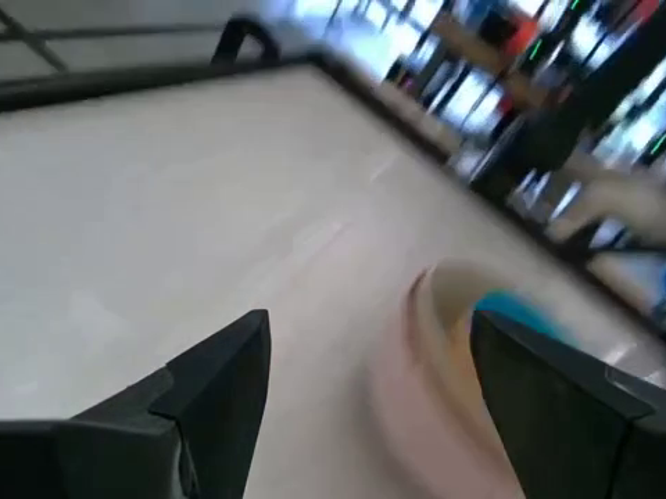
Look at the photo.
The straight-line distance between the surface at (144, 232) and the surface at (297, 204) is 0.17 m.
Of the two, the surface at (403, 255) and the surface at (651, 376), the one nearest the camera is the surface at (403, 255).
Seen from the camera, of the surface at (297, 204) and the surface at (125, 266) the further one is the surface at (297, 204).
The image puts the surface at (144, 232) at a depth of 0.35 m.
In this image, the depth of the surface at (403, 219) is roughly 0.57 m.
